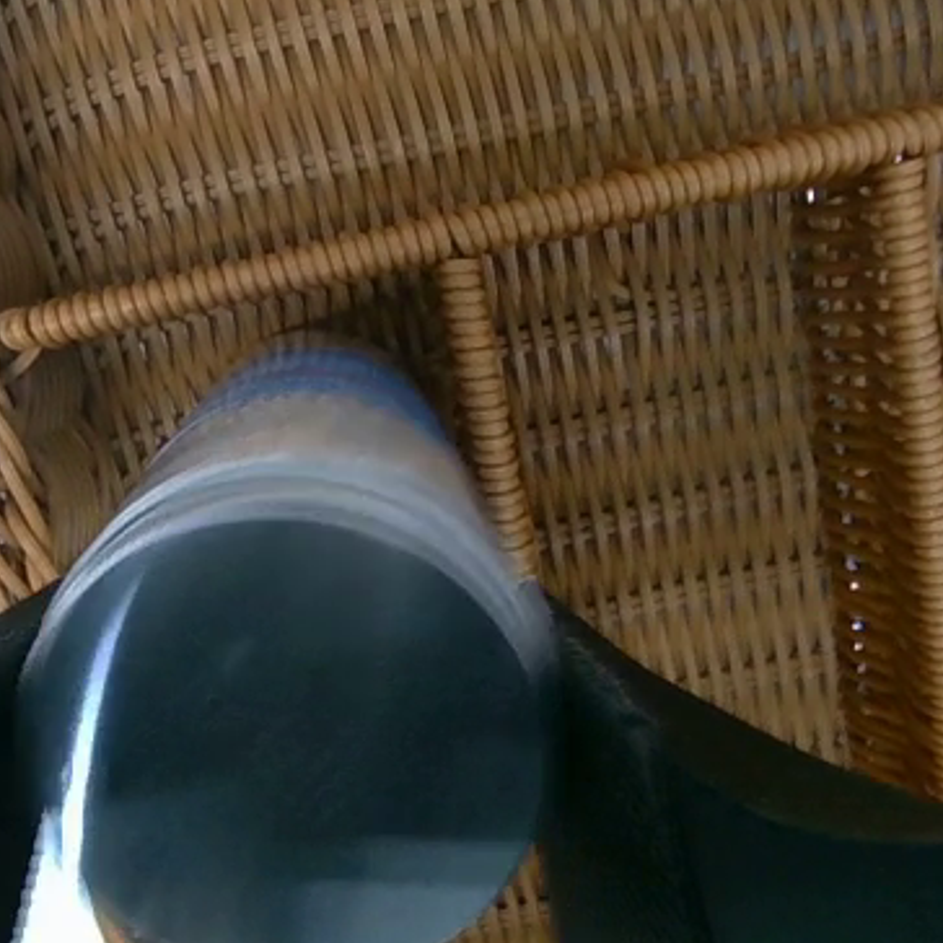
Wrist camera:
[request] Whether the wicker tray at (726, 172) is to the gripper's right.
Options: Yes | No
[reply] Yes
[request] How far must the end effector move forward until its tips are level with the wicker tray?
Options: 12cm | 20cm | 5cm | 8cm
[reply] 8cm
